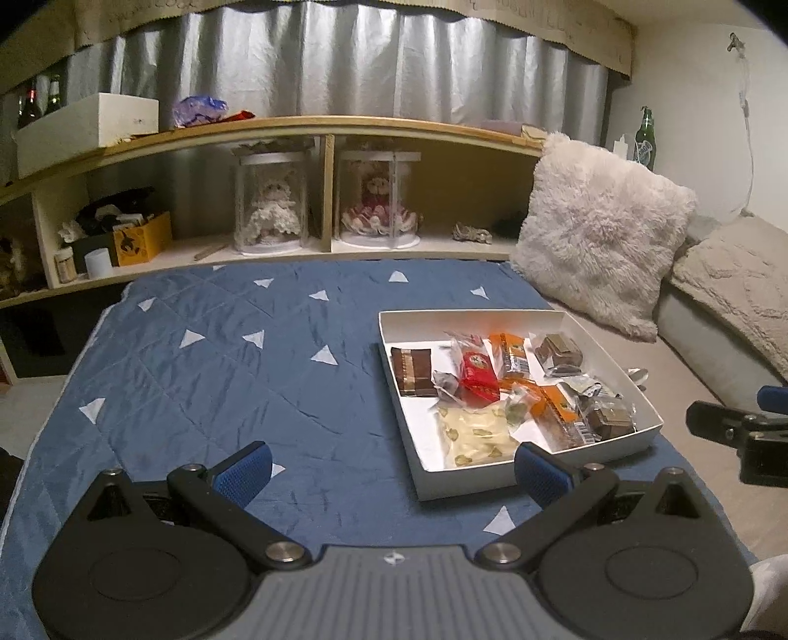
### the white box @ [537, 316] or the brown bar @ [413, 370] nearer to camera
brown bar

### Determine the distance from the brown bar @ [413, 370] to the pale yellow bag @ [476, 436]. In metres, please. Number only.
0.131

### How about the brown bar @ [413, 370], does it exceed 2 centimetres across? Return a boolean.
true

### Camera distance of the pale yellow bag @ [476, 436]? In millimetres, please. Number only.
371

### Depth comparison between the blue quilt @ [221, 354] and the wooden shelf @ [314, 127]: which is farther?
wooden shelf

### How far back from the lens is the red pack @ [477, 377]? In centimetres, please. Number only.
43.6

